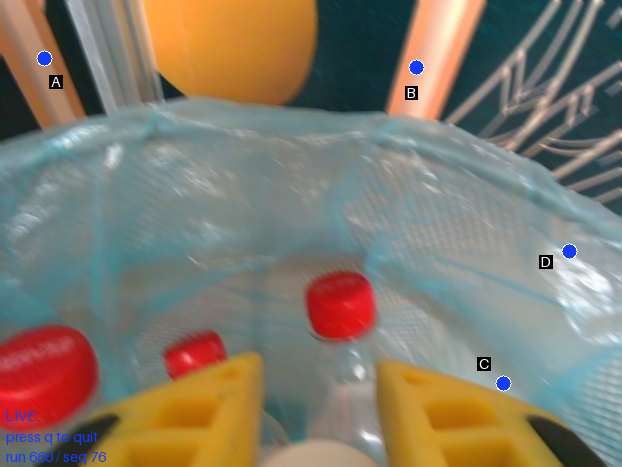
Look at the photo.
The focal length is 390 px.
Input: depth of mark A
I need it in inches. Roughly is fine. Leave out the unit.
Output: 11
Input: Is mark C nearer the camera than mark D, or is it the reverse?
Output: mark D
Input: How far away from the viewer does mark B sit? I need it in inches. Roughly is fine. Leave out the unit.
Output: 11
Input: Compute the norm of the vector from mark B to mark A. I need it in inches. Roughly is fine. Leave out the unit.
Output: 11
